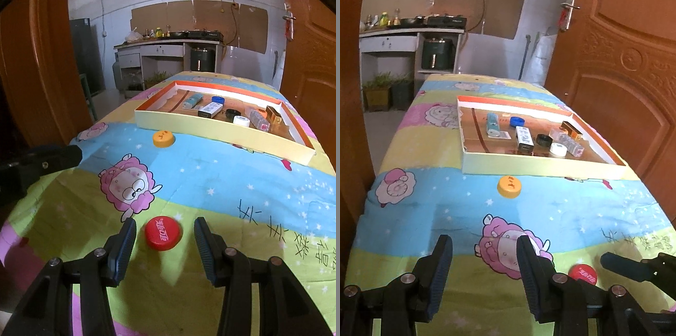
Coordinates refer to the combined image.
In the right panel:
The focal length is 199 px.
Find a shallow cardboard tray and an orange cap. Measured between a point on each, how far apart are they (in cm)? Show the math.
Shallow cardboard tray: at (541, 165), depth ≈ 26.5 cm
Orange cap: at (509, 186), depth ≈ 23.8 cm
Offset across the image ≈ 5.6 cm
Depth offset = 26.5 - 23.8 = 2.7 cm
Total distance = sqrt(offset across the image^2 + depth offset^2) = sqrt(5.6^2 + 2.7^2) = 6.2 cm
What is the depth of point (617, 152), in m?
0.628
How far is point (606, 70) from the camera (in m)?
0.562
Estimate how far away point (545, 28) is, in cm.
151.4
